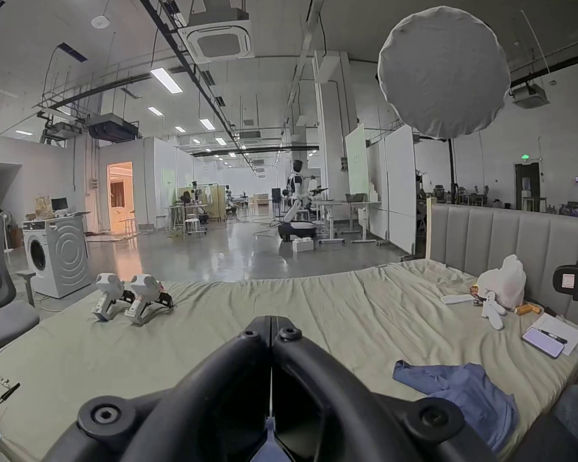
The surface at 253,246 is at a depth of 172.5 inches.
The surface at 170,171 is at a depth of 271.9 inches.
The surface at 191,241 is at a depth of 194.9 inches.
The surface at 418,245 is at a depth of 123.3 inches.
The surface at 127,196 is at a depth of 245.0 inches.
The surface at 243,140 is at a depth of 295.6 inches.
